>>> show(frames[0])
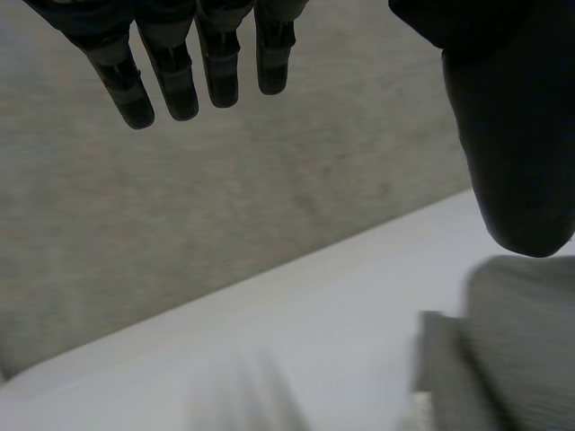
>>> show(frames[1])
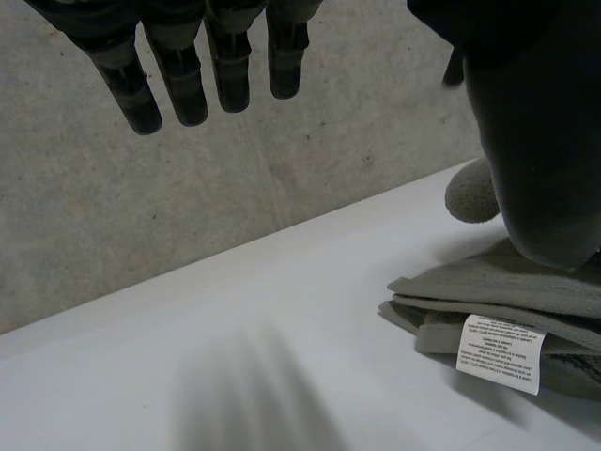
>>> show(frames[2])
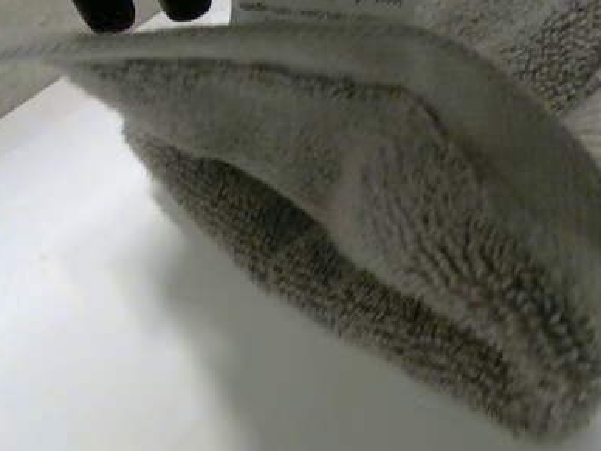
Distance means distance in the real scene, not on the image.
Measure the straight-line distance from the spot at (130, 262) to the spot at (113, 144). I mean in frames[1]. It comes to 196 mm.
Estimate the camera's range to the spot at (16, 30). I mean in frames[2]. That's 605 mm.
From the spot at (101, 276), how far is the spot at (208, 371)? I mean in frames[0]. Roughly 342 mm in a straight line.
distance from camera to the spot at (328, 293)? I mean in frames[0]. I'd estimate 504 mm.
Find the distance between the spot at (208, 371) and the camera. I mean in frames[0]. Close to 395 mm.
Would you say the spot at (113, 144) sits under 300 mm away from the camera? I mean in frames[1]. no
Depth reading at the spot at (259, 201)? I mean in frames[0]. About 690 mm from the camera.
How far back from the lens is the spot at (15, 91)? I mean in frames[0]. It's about 559 mm away.
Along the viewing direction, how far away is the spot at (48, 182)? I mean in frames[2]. Somewhere near 373 mm.
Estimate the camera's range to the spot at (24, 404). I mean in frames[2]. Estimated at 228 mm.
